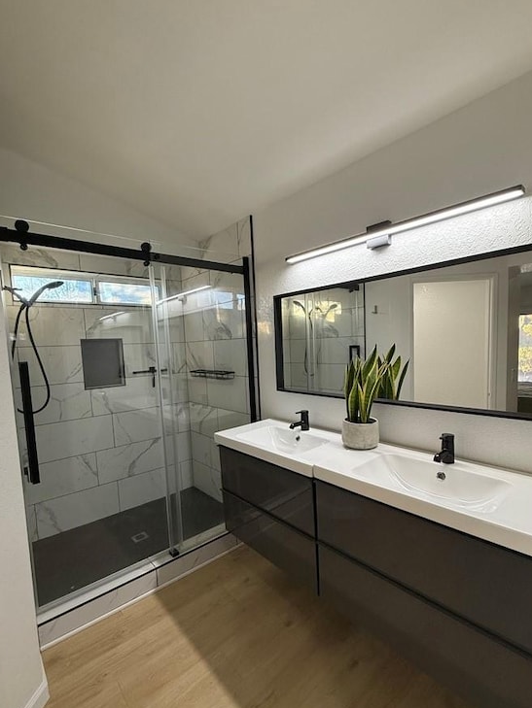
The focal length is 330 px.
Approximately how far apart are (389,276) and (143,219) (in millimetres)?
2064

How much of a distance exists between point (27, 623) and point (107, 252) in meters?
1.79

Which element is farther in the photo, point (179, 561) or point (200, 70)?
point (179, 561)

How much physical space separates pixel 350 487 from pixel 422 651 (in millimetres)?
589

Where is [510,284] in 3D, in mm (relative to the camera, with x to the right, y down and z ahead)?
(953, -267, 1302)

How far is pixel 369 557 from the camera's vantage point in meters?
1.25

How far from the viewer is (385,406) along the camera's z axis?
5.62 ft

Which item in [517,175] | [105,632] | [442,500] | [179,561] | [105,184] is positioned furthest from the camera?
[105,184]

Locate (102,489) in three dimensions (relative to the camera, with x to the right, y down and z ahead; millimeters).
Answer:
(-1304, 1101, 2637)

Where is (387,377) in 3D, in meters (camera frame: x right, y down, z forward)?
(0.62, 0.13, 1.69)

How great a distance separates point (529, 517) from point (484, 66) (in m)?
1.53

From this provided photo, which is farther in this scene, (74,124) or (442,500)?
(74,124)

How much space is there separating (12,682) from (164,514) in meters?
1.41

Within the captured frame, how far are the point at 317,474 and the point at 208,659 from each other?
3.35ft

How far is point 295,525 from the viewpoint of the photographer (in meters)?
1.55

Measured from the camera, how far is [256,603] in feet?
5.85

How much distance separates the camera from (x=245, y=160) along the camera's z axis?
1940mm

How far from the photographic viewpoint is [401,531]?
3.73 ft

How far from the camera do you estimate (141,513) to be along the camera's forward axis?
267 centimetres

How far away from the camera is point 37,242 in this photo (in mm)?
1739

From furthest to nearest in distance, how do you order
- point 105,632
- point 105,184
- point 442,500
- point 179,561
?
1. point 105,184
2. point 179,561
3. point 105,632
4. point 442,500

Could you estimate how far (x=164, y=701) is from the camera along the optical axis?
1297mm

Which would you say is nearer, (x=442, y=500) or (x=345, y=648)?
(x=442, y=500)
